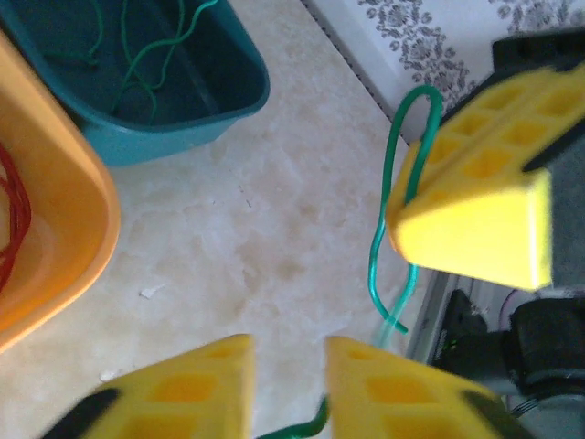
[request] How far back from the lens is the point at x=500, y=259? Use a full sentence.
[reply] The point at x=500, y=259 appears at a camera distance of 9.1 cm.
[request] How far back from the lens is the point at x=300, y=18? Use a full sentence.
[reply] The point at x=300, y=18 appears at a camera distance of 48.6 cm.
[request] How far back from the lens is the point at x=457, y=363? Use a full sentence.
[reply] The point at x=457, y=363 appears at a camera distance of 36.3 cm.
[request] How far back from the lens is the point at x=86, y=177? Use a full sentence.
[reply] The point at x=86, y=177 appears at a camera distance of 17.3 cm.
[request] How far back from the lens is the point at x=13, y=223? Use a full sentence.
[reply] The point at x=13, y=223 appears at a camera distance of 18.9 cm.
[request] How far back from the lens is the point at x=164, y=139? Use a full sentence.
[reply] The point at x=164, y=139 appears at a camera distance of 21.3 cm.
